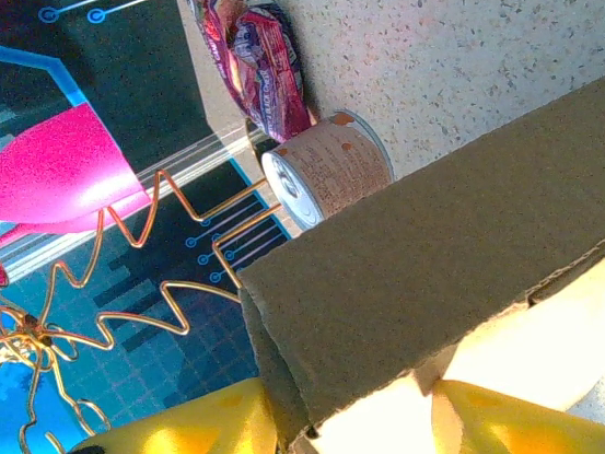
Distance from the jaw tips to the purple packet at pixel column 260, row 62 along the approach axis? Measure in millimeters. 244mm.
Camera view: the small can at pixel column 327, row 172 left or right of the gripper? Left for the small can at pixel column 327, row 172.
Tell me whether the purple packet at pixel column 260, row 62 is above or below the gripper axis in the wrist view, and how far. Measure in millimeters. It's 53mm up.
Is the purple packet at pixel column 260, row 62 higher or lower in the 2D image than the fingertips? The purple packet at pixel column 260, row 62 is higher in the 2D image.
